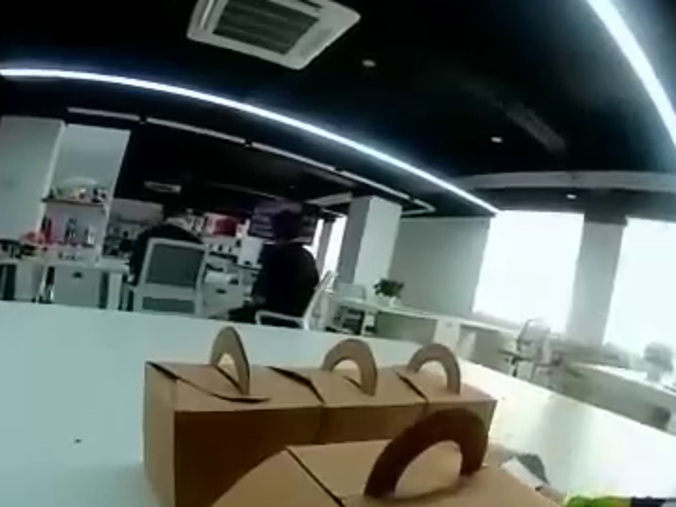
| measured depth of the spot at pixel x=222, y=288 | 10.1 ft |
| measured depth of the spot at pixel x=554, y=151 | 11.2 ft |
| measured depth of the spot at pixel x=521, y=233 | 15.9 ft |
